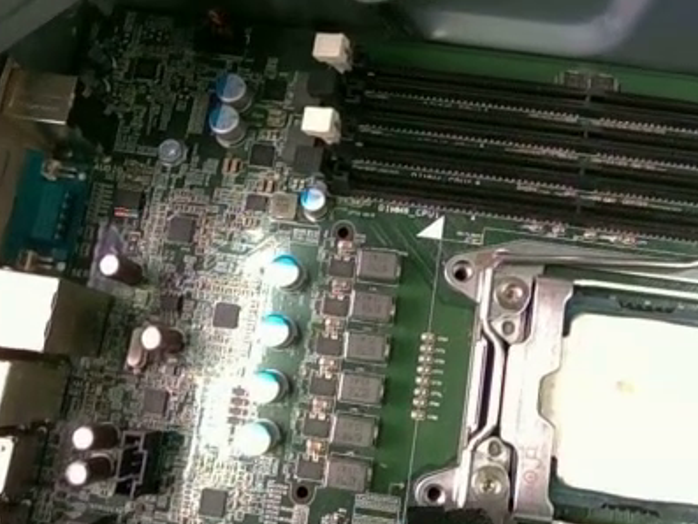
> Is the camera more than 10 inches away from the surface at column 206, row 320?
nope
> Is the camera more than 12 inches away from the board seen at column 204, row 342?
nope
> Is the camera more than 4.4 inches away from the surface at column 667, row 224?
yep
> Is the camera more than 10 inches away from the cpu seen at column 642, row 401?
nope
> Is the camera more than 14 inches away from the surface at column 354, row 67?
nope
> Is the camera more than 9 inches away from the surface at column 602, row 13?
nope
